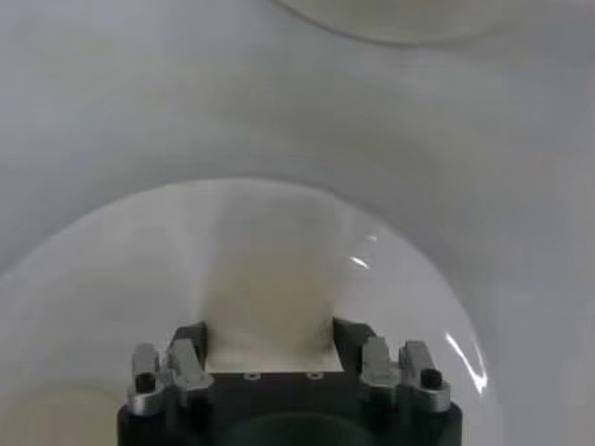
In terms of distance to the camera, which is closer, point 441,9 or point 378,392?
point 378,392

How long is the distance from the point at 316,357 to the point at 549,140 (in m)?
0.215

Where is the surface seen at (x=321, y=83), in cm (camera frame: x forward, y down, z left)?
(26.3, -8.3, -1.4)

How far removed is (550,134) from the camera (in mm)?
312

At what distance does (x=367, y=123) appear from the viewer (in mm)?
271

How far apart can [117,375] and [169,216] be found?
0.088 metres

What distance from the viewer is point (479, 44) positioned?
298 mm

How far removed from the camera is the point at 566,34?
31.9cm

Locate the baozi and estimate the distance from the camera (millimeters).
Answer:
(270, 288), 238 millimeters

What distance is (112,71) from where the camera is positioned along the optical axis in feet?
0.746

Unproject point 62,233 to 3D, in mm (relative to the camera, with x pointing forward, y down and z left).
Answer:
(197, 5, 113)

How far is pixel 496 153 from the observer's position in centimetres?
29.8

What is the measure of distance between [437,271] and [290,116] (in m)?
0.123

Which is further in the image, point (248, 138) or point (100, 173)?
point (248, 138)

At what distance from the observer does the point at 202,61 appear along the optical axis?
0.795 ft

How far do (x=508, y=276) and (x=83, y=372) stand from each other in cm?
26.6

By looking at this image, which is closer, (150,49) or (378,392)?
(378,392)

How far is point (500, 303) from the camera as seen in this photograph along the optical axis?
0.969 ft
